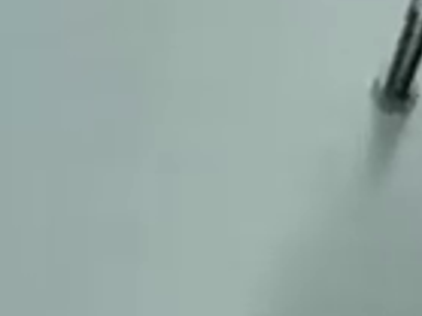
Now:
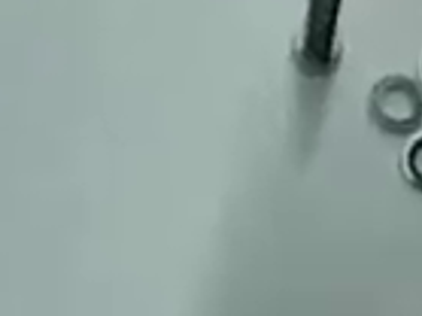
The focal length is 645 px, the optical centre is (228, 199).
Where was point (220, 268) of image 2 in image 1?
[290, 275]
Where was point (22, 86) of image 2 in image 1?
[124, 92]
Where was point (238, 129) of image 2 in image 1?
[318, 153]
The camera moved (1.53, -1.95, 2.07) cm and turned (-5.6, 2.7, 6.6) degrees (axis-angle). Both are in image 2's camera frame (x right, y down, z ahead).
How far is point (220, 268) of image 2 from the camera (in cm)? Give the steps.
In image 1: (290, 275)
Lens distortion: small
Corrected for the turn = (290, 275) rotated by (5.6, -2.7, -6.6) degrees = (264, 206)
Shift in y = 206 - 268 = -62 px
Pixels from centre = 206 - 199 = 7 px
Depth = (focal length · move down - pixels from centre · move ahead) / shift = (645 · (-1.95) - 7 · 2.07) / (-62) = (-1257.75 - 14.49) / (-62) = -1272.24 / (-62) = 20.5 cm
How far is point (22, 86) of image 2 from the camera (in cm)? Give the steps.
In image 1: (124, 92)
Lens distortion: too large to triangulate
Depth by eye ≈ 21.9 cm
